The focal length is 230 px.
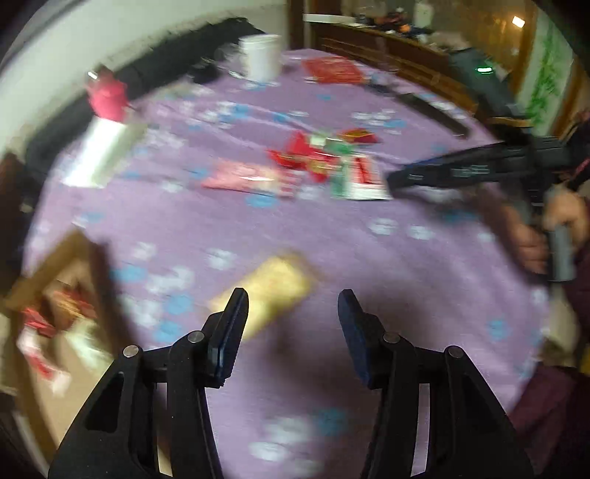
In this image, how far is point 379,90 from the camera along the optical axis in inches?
14.47

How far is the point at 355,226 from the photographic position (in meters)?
0.199

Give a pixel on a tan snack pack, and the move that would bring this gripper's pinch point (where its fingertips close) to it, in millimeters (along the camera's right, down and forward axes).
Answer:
(273, 291), offset (-14, 4, 40)

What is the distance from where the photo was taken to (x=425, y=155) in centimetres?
25.2

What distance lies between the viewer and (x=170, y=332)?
153mm

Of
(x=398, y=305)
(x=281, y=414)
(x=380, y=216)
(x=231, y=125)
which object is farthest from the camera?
(x=231, y=125)

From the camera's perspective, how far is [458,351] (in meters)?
0.060

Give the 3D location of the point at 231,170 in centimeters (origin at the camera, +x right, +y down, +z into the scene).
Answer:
(-6.3, -7.3, 22.2)

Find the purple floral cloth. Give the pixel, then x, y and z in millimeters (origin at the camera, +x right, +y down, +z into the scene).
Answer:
(387, 258), at (81, 15, 180)

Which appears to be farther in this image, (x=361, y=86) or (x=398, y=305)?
(x=361, y=86)

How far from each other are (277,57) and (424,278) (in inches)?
19.42

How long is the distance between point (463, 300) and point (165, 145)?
16.49 inches

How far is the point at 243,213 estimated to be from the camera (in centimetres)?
21.2

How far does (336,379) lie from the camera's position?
0.436 ft

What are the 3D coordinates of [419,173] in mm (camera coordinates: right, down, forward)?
(102, -54, 156)

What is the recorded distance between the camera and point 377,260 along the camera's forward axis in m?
0.179

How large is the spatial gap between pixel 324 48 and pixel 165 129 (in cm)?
129.7

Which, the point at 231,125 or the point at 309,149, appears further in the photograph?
the point at 231,125

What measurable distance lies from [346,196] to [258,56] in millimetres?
380
